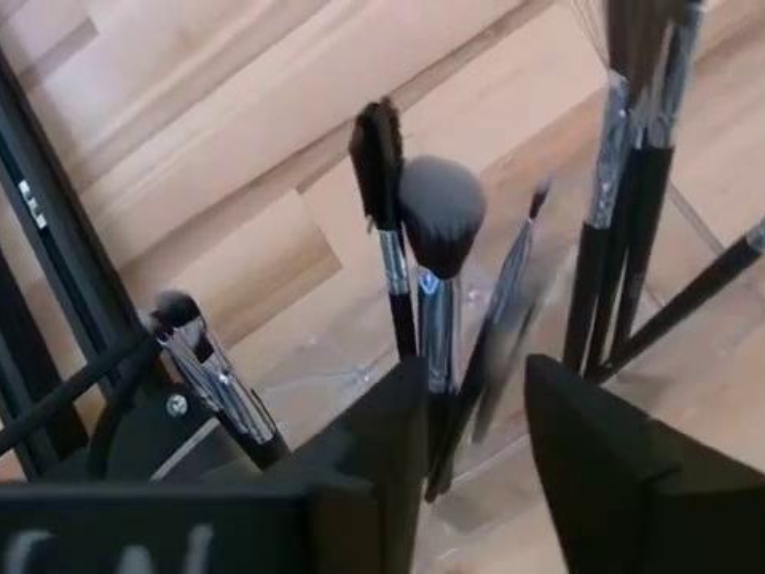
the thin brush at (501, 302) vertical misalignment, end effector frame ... 2.3cm down
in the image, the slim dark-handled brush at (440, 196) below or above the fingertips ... above
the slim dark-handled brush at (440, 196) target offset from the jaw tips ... 0.8cm left, 3.6cm up and 1.7cm forward
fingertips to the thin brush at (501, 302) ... 11.1cm
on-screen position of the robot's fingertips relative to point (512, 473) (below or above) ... above
